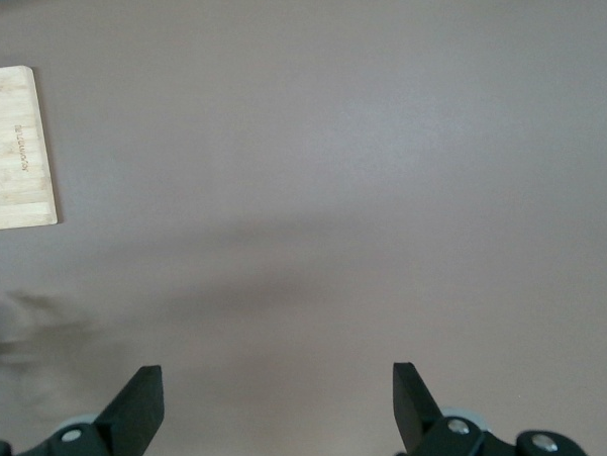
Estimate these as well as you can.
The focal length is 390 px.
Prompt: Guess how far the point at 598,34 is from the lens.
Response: 53.9 centimeters.

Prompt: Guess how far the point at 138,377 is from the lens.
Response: 13.6 centimeters.

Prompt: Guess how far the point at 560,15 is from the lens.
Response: 53.9 centimeters.

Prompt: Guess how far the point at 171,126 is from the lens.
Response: 59.2 centimeters.

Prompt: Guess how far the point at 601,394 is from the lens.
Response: 60.2 centimeters.

